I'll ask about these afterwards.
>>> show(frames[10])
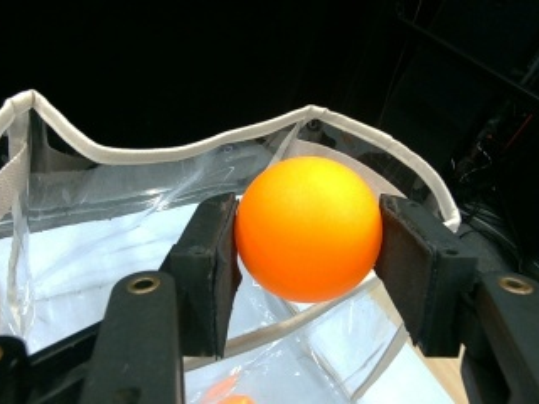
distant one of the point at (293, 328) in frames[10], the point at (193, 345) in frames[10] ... the point at (293, 328) in frames[10]
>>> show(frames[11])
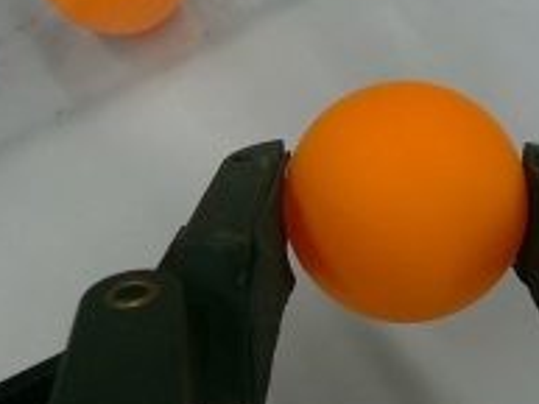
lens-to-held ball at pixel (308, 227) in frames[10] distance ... 8.2 centimeters
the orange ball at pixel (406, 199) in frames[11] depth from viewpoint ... 7.6 centimeters
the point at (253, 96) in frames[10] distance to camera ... 122.0 centimeters
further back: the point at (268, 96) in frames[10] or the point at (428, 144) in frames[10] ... the point at (428, 144) in frames[10]
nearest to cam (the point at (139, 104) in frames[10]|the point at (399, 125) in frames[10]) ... the point at (139, 104) in frames[10]
